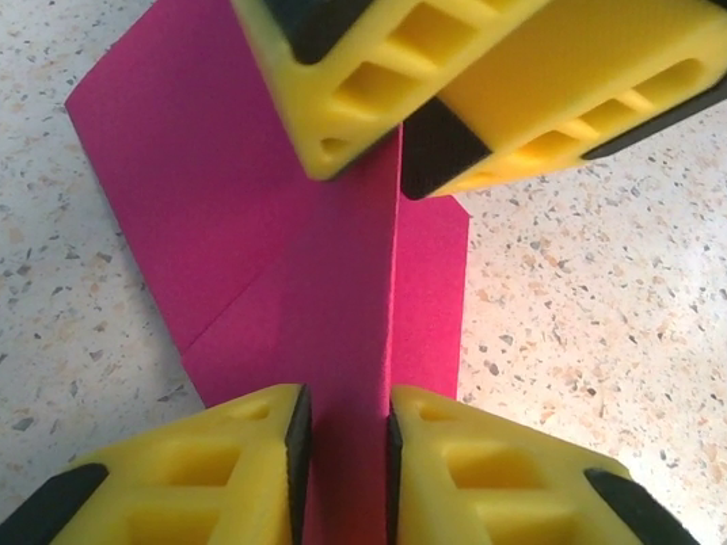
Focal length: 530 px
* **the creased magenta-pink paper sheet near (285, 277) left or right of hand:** Left
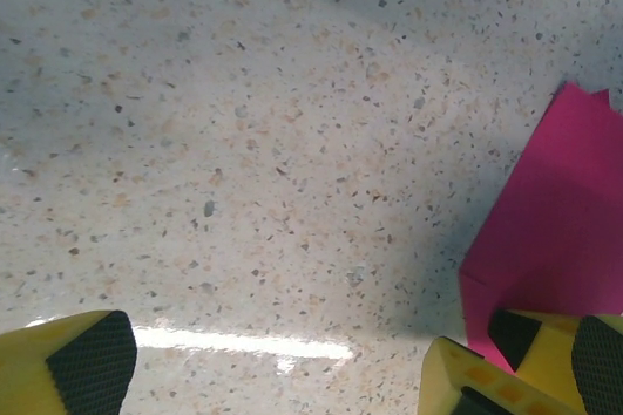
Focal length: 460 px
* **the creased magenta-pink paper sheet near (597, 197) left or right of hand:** Right
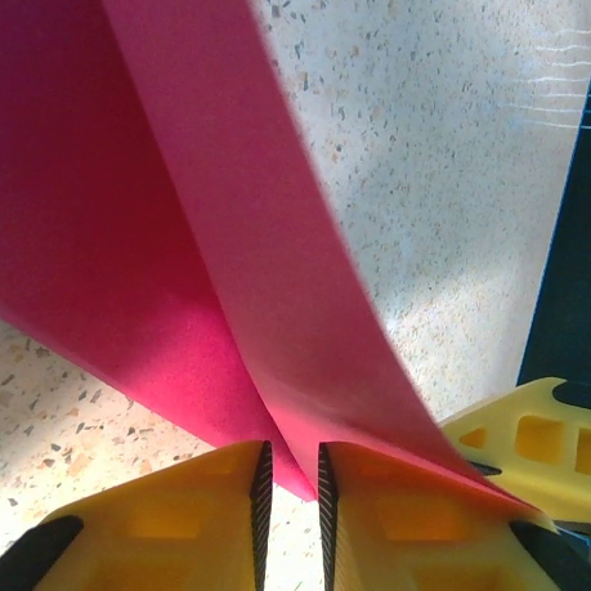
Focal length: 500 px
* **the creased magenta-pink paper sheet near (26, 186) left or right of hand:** Left
